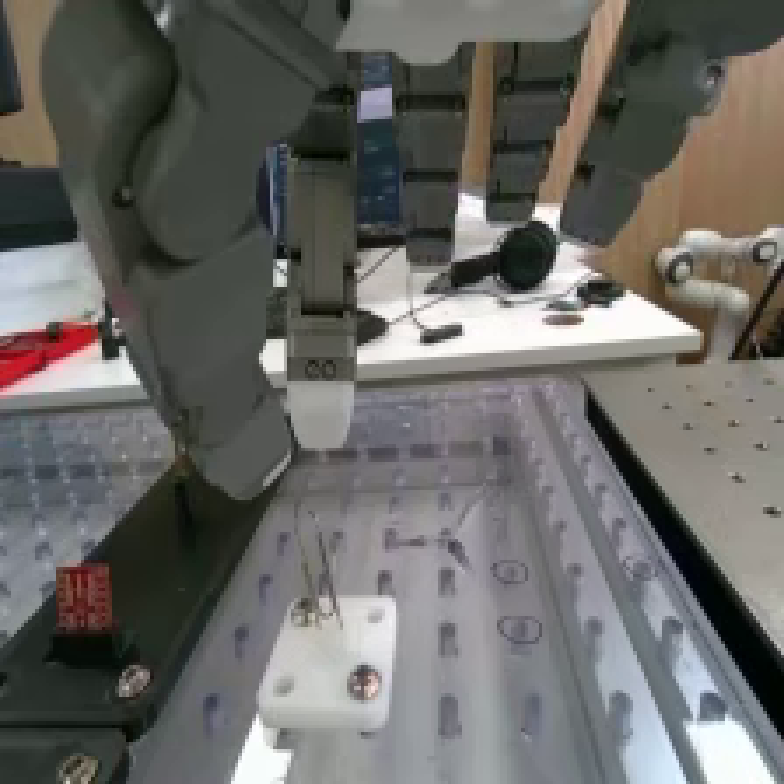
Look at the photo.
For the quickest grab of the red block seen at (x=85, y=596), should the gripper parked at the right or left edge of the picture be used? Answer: Left.
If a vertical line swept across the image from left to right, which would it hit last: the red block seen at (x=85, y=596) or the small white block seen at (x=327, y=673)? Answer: The small white block.
